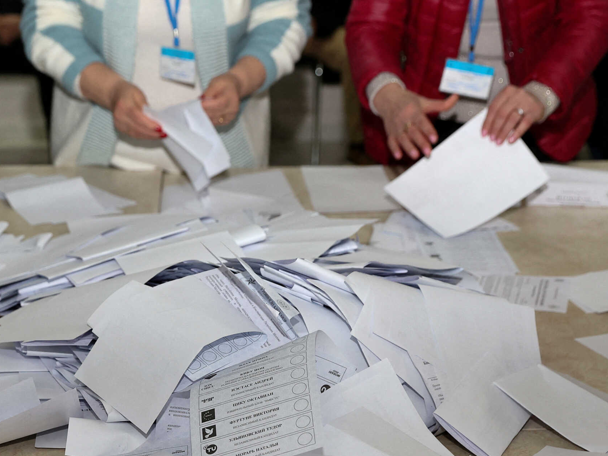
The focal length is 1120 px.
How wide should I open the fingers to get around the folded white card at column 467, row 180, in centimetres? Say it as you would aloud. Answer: thirteen centimetres
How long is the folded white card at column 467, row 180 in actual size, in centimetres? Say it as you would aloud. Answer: twenty centimetres
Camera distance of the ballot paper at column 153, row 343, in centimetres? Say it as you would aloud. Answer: one hundred nine centimetres
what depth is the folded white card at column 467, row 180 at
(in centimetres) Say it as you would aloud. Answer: one hundred fifty-six centimetres
